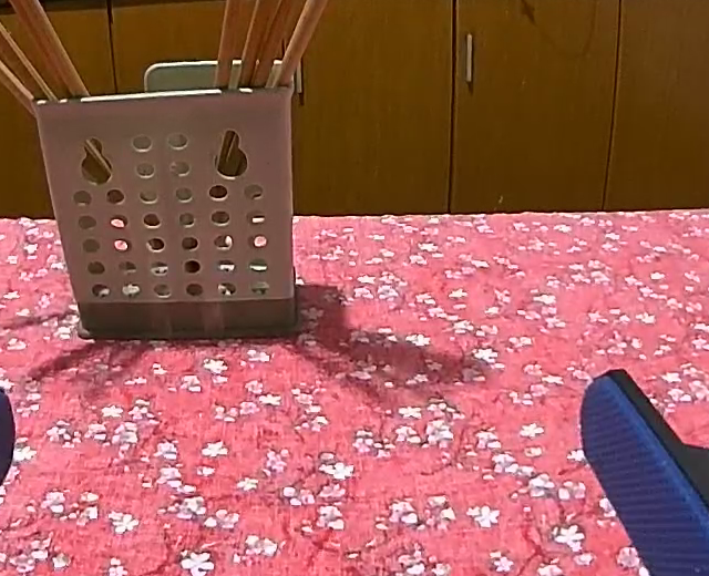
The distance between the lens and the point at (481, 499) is 28 cm.
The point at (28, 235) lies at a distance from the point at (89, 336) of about 16 cm.
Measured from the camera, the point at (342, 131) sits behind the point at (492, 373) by 116 cm.
